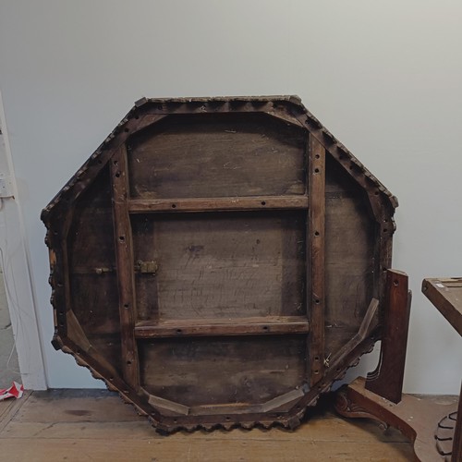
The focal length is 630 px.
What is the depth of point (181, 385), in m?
2.495
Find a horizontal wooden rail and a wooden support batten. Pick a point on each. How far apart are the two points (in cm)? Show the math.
Horizontal wooden rail: pixel (216, 204), depth ≈ 233.2 cm
Wooden support batten: pixel (316, 260), depth ≈ 233.6 cm
Offset in the image plane ≈ 42.0 cm
Depth offset = 233.6 - 233.2 = 0.4 cm
Straight-line distance = sqrt(offset in the image plane^2 + depth offset^2) = sqrt(42.0^2 + 0.4^2) = 42.0 cm
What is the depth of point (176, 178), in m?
2.373
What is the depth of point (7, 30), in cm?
243.0
